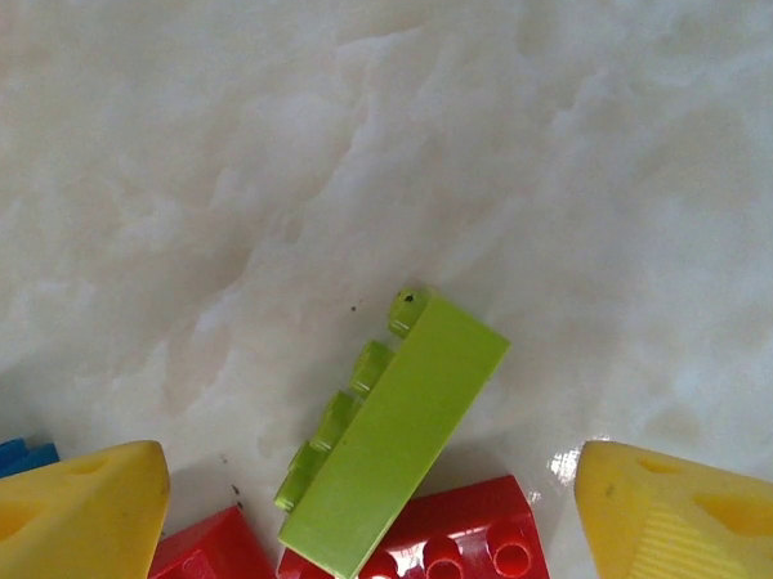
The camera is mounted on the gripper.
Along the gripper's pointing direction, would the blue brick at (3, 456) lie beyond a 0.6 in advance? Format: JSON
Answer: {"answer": true}
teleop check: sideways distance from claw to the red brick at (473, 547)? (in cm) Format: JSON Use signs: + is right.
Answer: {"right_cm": 2.4}
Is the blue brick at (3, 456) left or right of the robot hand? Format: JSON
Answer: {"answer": "left"}
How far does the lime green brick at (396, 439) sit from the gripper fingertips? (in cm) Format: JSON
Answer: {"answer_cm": 1.5}
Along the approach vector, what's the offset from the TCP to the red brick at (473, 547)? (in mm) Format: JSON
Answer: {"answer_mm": 10}
